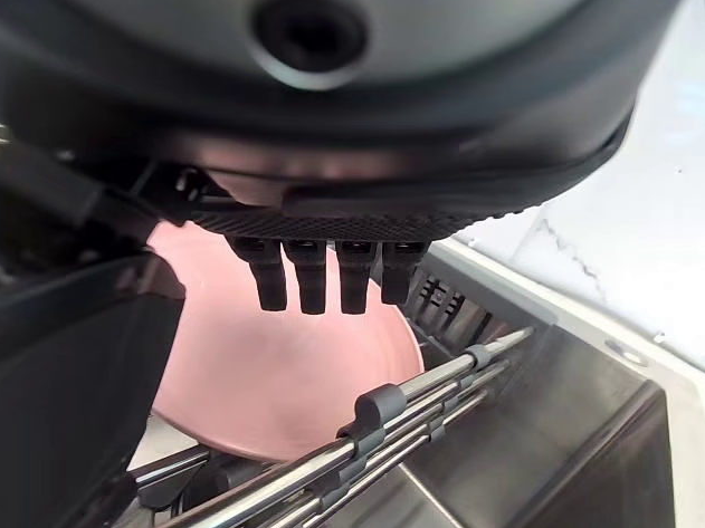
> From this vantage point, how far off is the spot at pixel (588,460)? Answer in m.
0.211 meters or so.
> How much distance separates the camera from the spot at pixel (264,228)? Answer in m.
Roughly 0.083 meters from the viewpoint.
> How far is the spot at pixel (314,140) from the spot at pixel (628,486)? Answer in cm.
approx 25.4 centimeters
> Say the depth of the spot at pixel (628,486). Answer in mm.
The camera is 185 millimeters from the spot at pixel (628,486).
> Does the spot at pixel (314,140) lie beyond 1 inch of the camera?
Yes
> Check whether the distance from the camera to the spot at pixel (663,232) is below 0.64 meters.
Yes
